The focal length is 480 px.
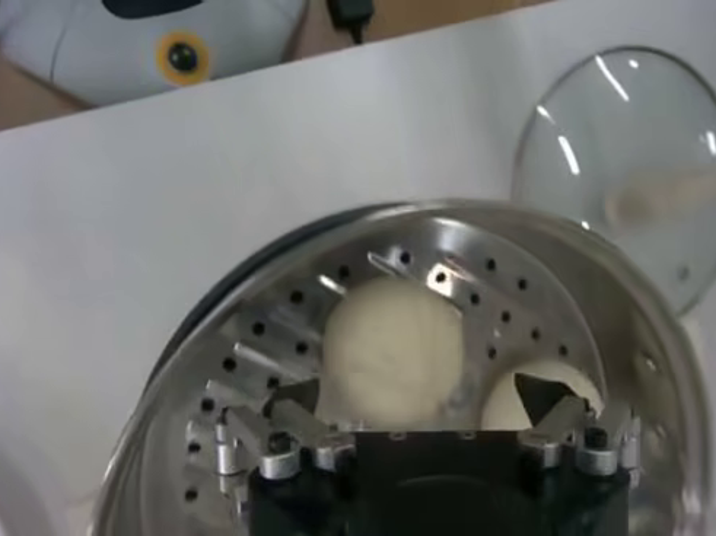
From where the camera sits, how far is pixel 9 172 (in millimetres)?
355

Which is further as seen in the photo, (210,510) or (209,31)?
(209,31)

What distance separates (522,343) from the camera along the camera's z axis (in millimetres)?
286

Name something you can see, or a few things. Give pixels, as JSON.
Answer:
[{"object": "bun", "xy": [392, 350]}]

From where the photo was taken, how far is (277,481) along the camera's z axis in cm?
14.4

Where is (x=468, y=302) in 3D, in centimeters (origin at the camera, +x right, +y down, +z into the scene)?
(6.5, 2.0, 27.6)

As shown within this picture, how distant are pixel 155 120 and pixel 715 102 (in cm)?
56.1

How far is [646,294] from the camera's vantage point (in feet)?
0.731

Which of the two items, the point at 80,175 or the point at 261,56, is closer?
the point at 80,175

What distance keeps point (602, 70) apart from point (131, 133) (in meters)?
0.432

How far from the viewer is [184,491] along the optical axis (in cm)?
25.0

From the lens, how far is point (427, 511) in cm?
12.7

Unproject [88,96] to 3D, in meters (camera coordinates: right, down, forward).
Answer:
(-0.448, -0.285, 0.842)

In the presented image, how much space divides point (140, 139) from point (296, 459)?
30.8cm

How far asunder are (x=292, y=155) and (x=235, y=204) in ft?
0.200

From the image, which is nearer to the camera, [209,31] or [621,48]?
[621,48]

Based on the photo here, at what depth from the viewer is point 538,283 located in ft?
0.931

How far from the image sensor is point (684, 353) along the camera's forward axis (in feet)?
0.749
